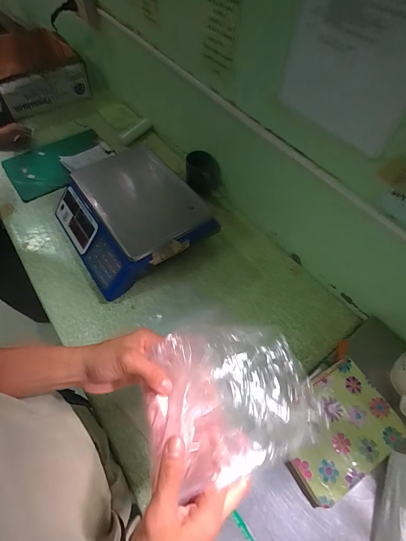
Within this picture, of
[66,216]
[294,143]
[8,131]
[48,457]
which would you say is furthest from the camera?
[8,131]

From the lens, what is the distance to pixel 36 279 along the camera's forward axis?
2.229 ft

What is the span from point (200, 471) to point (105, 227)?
506 mm

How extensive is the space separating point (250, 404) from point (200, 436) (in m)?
0.073

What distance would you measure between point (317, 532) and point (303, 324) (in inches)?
13.73

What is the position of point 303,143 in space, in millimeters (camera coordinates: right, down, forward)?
(208, -264, 577)

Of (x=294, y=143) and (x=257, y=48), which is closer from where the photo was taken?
(x=294, y=143)

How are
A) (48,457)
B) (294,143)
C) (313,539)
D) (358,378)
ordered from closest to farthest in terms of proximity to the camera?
(48,457)
(313,539)
(358,378)
(294,143)

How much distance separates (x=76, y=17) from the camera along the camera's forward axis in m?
0.901

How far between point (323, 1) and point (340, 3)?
0.075ft

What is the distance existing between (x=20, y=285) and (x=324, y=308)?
103.5 centimetres

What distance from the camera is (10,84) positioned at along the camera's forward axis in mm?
928

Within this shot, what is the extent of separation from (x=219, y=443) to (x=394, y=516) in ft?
1.137

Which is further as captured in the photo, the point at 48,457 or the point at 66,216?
the point at 66,216

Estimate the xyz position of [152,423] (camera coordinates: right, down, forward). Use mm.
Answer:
(-58, 176, 318)

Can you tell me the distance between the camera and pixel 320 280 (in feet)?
2.284

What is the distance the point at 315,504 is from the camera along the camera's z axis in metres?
0.434

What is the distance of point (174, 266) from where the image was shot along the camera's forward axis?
713mm

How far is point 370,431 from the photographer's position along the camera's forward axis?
1.536 ft

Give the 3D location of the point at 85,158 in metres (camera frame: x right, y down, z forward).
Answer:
(-0.373, -0.356, 0.885)

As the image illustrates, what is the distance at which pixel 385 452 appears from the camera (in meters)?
0.452

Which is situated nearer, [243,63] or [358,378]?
[358,378]

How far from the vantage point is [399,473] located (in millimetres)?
441
